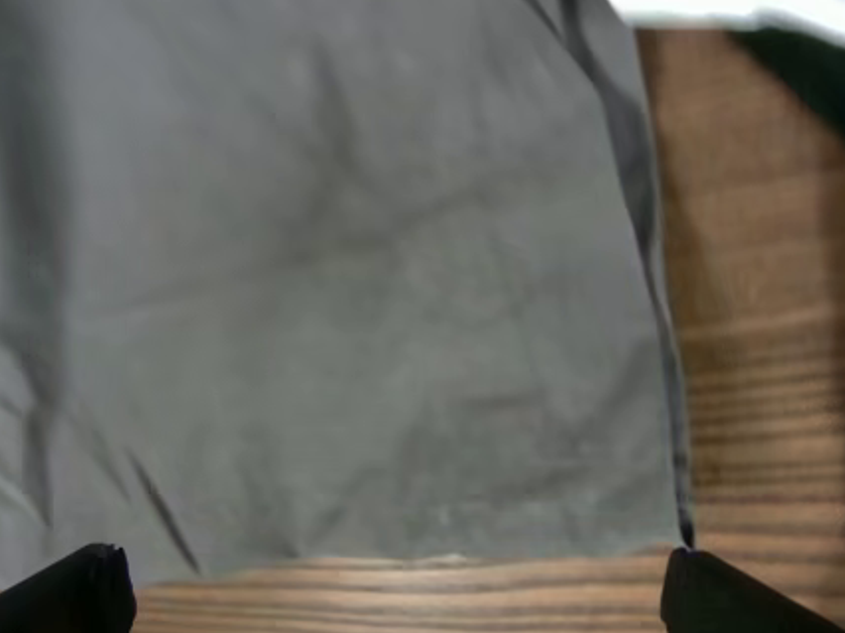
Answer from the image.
The approach-axis offset between the TCP and the grey fabric near (219, 304) is 12 centimeters.
To be in line with the grey fabric near (219, 304), the fingertips should slide 6 centimeters left.
